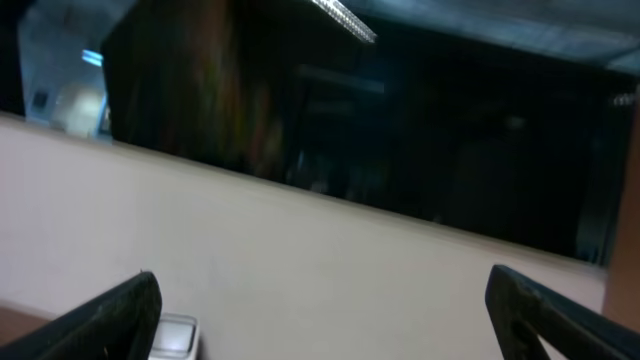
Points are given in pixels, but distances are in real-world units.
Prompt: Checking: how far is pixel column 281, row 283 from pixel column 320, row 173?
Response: about 23.5cm

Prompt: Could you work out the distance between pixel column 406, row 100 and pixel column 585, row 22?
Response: about 35.4cm

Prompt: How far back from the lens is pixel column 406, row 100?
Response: about 66.8cm

